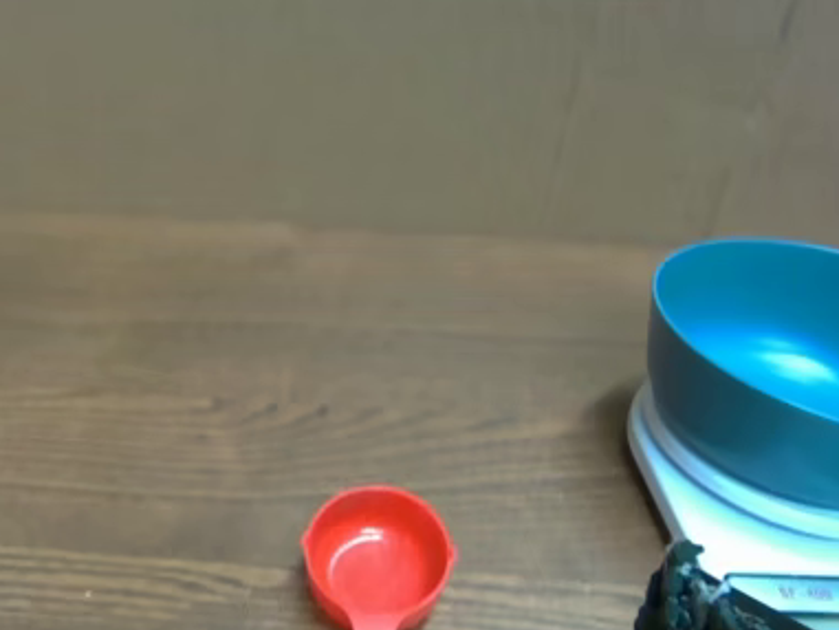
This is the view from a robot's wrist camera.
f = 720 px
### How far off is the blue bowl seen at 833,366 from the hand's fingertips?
About 426 millimetres.

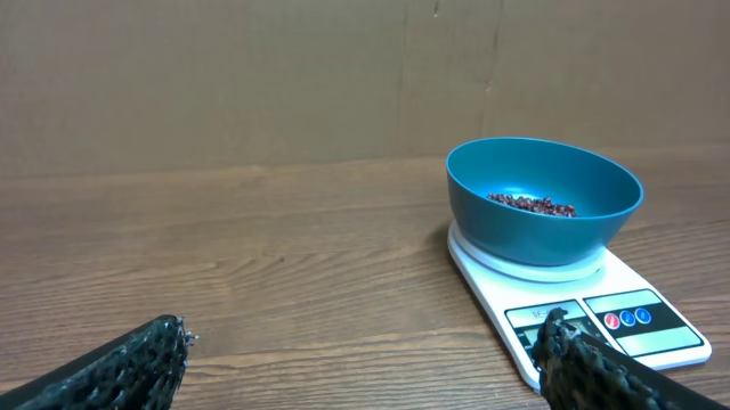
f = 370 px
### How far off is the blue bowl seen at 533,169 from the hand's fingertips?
About 375 millimetres.

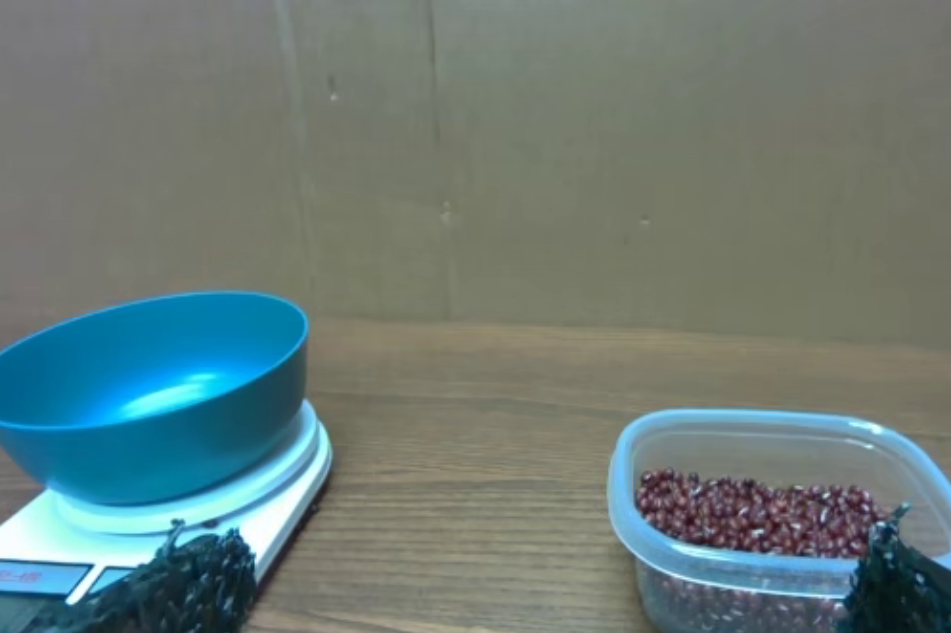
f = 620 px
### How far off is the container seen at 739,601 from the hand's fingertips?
About 197 millimetres.

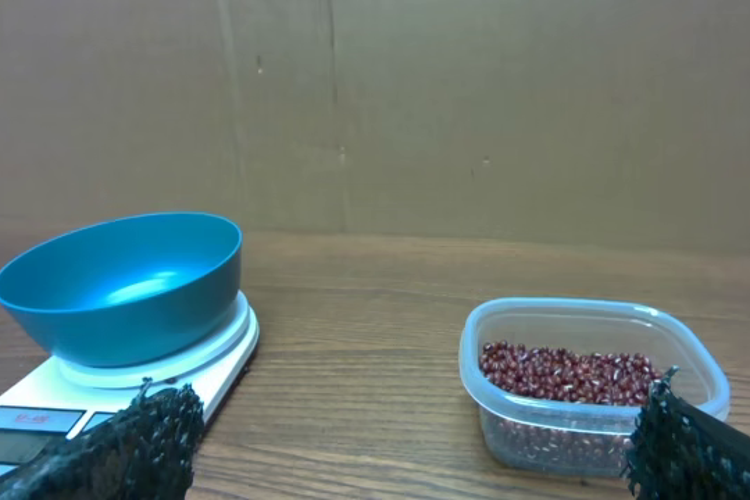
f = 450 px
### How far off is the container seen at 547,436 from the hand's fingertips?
About 197 millimetres.

